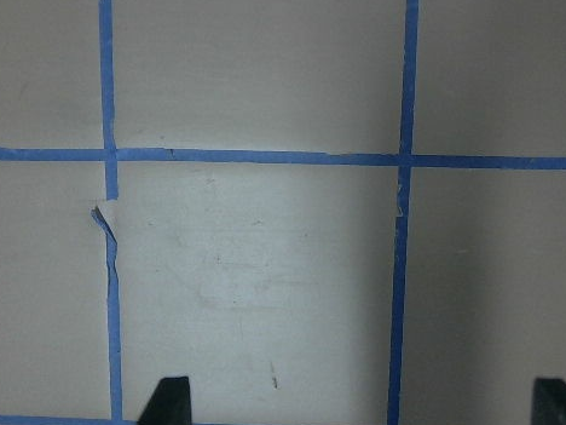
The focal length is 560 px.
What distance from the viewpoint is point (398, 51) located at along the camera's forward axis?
435 millimetres

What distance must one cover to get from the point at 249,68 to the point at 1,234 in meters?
0.252

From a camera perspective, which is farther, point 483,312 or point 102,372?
point 102,372

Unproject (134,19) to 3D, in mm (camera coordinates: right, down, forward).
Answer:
(-118, -153, 448)

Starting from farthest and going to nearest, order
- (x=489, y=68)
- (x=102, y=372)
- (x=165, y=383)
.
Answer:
(x=102, y=372)
(x=489, y=68)
(x=165, y=383)

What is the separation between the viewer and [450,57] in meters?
0.433

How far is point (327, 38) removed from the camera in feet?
1.436

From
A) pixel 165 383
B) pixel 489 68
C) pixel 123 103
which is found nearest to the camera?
pixel 165 383

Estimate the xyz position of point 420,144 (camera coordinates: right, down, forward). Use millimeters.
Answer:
(111, -55, 447)

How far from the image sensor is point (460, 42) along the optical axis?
431 mm

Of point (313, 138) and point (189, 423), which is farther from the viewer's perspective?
point (313, 138)

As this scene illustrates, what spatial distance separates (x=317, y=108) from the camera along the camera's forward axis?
0.448 m

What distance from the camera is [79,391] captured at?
1.667 feet

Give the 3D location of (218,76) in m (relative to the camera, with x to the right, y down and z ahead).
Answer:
(-0.052, -0.109, 0.450)

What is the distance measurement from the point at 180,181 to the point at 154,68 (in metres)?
0.093

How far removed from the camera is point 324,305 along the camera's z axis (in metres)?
0.477

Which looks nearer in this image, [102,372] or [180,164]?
[180,164]

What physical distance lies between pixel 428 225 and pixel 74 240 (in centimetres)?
29.7

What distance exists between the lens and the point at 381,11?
43.1cm

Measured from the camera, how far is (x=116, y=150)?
468mm

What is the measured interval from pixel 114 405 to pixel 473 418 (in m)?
0.314

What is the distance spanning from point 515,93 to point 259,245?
241mm

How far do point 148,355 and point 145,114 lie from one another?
0.206 m
